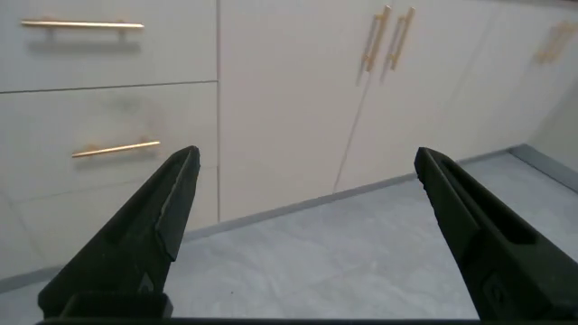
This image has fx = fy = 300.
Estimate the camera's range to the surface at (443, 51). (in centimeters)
84.7cm

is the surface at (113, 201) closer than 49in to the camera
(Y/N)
Y

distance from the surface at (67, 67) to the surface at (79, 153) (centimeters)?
17.0cm

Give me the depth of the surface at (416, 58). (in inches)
32.1in

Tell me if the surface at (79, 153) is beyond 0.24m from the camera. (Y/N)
Y

